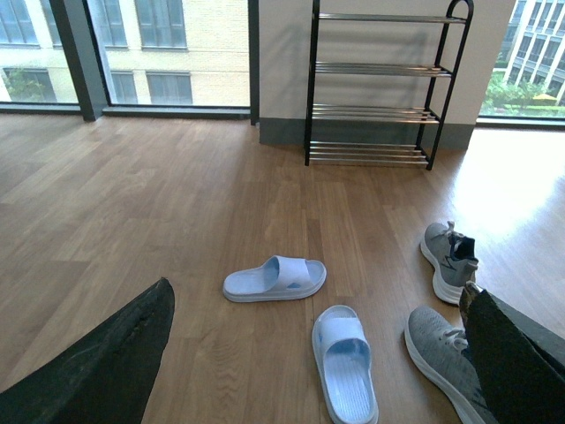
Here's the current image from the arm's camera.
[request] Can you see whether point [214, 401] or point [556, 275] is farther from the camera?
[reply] point [556, 275]
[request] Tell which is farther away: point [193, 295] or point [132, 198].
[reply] point [132, 198]
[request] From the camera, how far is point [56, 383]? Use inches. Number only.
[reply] 2.4
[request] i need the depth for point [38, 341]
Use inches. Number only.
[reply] 26.3
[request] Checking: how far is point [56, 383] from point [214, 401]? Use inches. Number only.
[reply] 23.2
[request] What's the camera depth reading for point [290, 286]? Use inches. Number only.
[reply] 29.8
